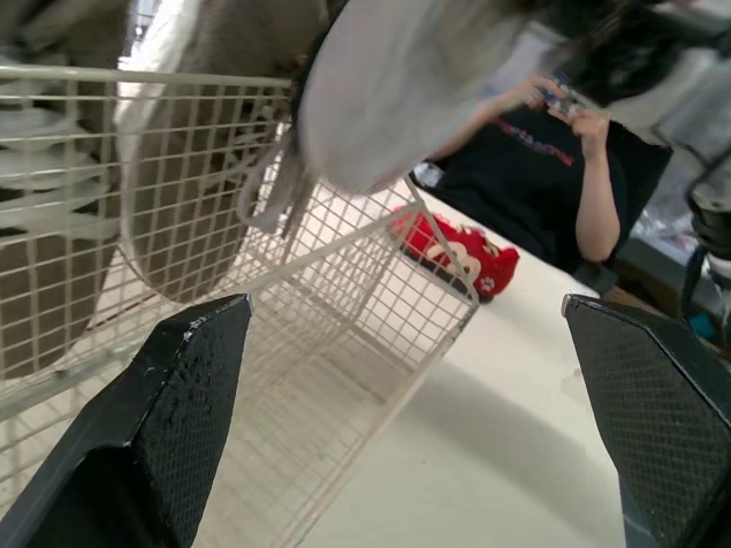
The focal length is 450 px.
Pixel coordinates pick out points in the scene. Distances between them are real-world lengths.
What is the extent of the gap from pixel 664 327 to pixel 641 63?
0.638 feet

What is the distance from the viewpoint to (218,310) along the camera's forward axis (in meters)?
0.083

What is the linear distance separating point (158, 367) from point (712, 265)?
0.383 meters

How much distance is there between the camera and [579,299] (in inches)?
3.86

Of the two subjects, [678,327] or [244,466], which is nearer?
[678,327]

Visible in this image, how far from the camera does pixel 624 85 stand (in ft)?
0.716

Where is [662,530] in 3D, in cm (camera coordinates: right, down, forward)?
(4.4, 3.8, 6.6)

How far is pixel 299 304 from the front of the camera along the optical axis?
368mm

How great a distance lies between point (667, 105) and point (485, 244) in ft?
0.929

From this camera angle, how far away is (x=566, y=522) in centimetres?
31.4

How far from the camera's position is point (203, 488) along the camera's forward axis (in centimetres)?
7.2

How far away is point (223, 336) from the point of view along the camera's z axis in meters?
0.084

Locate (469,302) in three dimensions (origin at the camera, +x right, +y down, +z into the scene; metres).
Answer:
(0.066, 0.018, 0.288)

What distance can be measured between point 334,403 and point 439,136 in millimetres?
197

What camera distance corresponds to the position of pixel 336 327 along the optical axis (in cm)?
36.7

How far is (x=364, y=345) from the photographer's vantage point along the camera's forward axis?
14.66 inches

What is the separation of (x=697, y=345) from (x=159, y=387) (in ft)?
0.258

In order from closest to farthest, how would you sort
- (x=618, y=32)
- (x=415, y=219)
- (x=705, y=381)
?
1. (x=705, y=381)
2. (x=618, y=32)
3. (x=415, y=219)

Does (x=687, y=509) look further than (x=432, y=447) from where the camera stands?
No

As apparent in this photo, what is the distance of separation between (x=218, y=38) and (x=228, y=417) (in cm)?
17.0

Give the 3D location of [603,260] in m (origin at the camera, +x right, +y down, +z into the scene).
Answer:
(0.570, -0.031, 1.078)

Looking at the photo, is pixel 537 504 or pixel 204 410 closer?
pixel 204 410

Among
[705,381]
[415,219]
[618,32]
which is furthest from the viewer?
[415,219]
